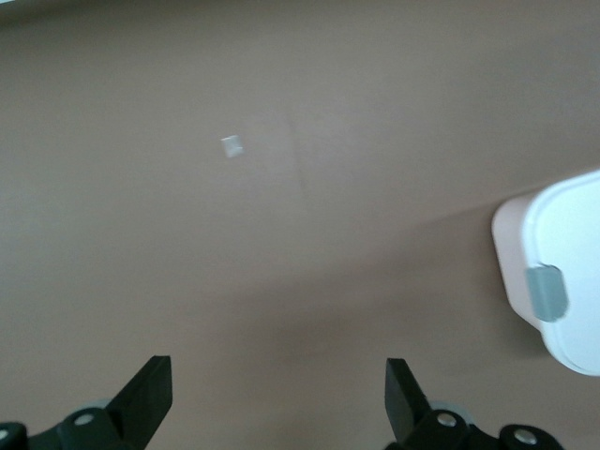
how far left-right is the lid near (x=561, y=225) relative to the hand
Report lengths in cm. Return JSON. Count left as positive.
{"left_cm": -30.4}

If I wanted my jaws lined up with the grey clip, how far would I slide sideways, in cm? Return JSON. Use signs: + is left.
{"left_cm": -29.1}

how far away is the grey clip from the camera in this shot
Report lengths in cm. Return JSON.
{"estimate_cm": 41.7}

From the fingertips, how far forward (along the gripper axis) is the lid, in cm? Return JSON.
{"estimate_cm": 25.1}

